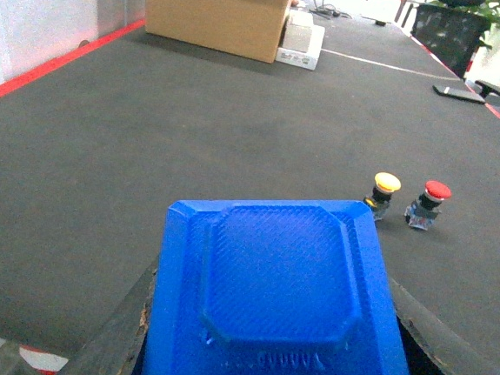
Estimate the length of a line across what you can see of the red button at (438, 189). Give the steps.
Real size ≈ 3.9 cm
Edge pixels: (426, 189), (450, 189)
Size in the image = 450 - 426 = 24 px
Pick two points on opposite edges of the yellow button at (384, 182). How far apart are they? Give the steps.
Real size ≈ 3.9 cm
Edge pixels: (375, 182), (400, 182)
Size in the image = 400 - 375 = 25 px
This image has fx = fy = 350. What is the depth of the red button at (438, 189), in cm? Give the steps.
Depth = focal length × real size / size in the image = 350 × 3.9 / 24 = 56.9 cm
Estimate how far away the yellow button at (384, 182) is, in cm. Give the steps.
Depth = focal length × real size / size in the image = 350 × 3.9 / 25 = 54.6 cm
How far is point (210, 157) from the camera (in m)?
0.65
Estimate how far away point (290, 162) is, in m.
0.69
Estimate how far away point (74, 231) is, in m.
0.46
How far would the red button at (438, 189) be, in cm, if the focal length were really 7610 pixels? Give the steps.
Depth = focal length × real size / size in the image = 7610 × 3.9 / 24 = 1236.6 cm
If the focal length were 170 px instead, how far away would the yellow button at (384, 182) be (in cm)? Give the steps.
Depth = focal length × real size / size in the image = 170 × 3.9 / 25 = 26.5 cm
